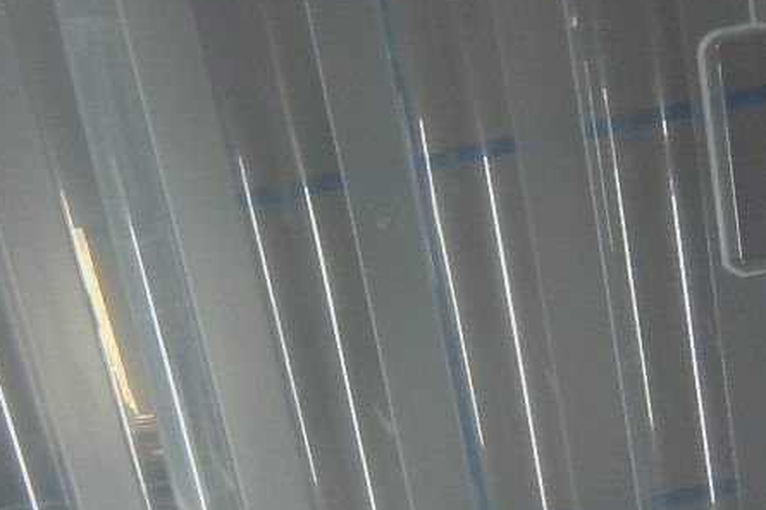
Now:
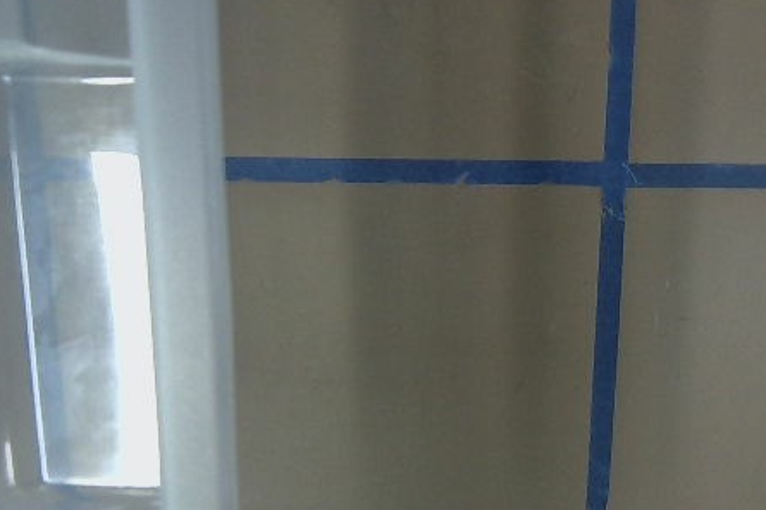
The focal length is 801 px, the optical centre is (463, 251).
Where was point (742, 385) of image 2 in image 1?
out of view
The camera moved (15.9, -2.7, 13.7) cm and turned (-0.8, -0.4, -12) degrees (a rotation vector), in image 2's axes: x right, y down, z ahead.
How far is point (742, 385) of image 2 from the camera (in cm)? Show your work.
In image 1: out of view, so can't triangulate
Estimated depth ~ 34.7 cm
